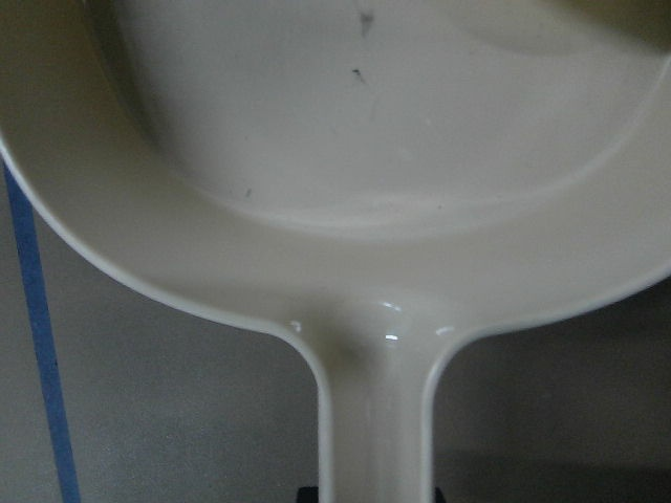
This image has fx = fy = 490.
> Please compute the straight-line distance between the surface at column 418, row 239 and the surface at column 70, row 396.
The distance of the surface at column 418, row 239 from the surface at column 70, row 396 is about 178 mm.
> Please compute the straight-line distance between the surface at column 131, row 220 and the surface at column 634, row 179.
The distance of the surface at column 131, row 220 from the surface at column 634, row 179 is about 162 mm.
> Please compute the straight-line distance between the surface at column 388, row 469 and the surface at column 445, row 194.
The distance of the surface at column 388, row 469 from the surface at column 445, row 194 is about 93 mm.
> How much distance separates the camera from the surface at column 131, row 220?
In this image, the depth of the surface at column 131, row 220 is roughly 158 mm.
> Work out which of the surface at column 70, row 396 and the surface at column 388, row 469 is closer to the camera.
In the comparison between the surface at column 70, row 396 and the surface at column 388, row 469, the closer to the camera is the surface at column 388, row 469.
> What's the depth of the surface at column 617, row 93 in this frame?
The image puts the surface at column 617, row 93 at a depth of 157 mm.
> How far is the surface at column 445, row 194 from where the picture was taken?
The camera is separated from the surface at column 445, row 194 by 171 mm.
